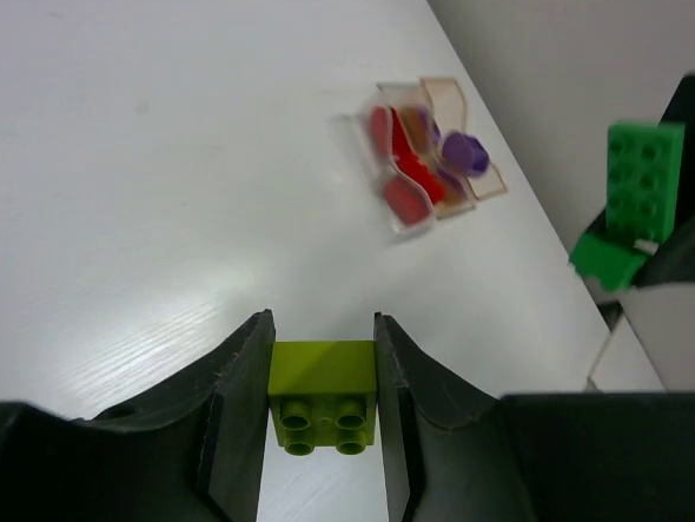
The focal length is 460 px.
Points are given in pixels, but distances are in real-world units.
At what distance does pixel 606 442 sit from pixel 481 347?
550 millimetres

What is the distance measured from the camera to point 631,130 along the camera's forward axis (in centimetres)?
22.1

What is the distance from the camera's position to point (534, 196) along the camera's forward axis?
76.5 centimetres

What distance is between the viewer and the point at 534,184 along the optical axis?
815 millimetres

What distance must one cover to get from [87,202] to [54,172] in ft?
0.097

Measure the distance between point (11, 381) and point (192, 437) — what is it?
0.927 ft

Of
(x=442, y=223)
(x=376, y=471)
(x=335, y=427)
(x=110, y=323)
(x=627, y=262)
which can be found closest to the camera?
(x=335, y=427)

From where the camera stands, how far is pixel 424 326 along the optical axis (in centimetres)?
50.6

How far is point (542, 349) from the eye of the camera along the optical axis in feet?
2.078

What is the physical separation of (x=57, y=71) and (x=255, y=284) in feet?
0.741

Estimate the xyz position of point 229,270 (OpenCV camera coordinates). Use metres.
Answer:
(-0.100, 0.008, 0.388)

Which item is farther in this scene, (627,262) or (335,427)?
(627,262)

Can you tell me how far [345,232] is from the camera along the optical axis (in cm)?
48.1

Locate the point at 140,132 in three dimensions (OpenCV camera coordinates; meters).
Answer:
(-0.171, -0.106, 0.381)

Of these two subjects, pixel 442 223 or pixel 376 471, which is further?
pixel 442 223

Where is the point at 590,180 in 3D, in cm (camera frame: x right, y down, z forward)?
(39.8, -13.1, 75.5)

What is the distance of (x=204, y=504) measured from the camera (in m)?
0.072

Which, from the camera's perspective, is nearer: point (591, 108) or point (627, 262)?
point (627, 262)

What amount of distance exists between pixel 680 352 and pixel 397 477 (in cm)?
88.7

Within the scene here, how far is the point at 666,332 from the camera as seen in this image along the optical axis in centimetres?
77.3

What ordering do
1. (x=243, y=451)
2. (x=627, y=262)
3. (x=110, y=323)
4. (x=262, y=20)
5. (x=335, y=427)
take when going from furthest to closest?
(x=262, y=20) → (x=110, y=323) → (x=627, y=262) → (x=335, y=427) → (x=243, y=451)

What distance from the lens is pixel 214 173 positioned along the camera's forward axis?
411mm

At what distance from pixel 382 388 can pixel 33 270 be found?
0.289 metres
